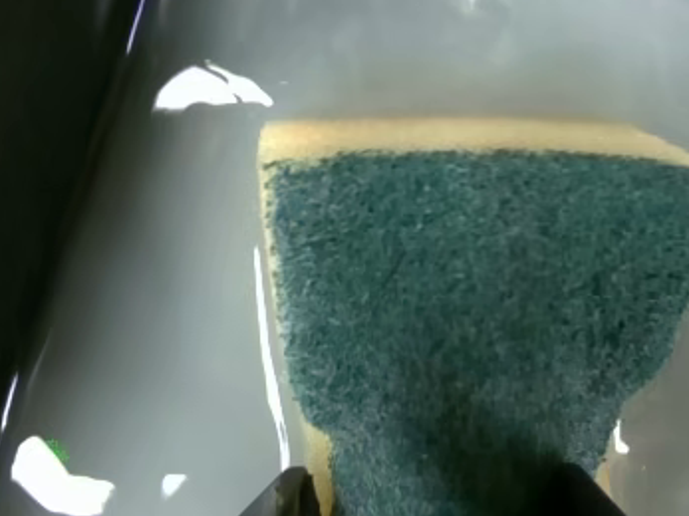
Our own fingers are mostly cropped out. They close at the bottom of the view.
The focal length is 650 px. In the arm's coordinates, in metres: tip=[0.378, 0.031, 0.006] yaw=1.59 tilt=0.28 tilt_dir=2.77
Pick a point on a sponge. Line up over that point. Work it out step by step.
Sponge: pixel (489, 243)
Going straight down, the gripper lands at: (419, 452)
Error right in the image ≈ 0.006 m
Error up in the image ≈ 0.040 m
Image right, in the arm's axes = (cos(yaw), sin(yaw)) = (cos(1.59), sin(1.59)) = (-0.019, 1.000)
Image up, in the arm's axes = (-sin(yaw), cos(yaw)) = (-1.000, -0.019)
Move = error right × image right + error up × image up = 0.006 × (-0.019, 1.000) + 0.040 × (-1.000, -0.019) = (-0.040, 0.005) m
New position = tip + move = (0.378, 0.031) + (-0.040, 0.005) = (0.338, 0.036) m
Distance to move = √((-0.040)² + 0.005²) = 0.040 m
Lined up before moving (within 0.02 m)? 0.040 ≥ 0.02, so no
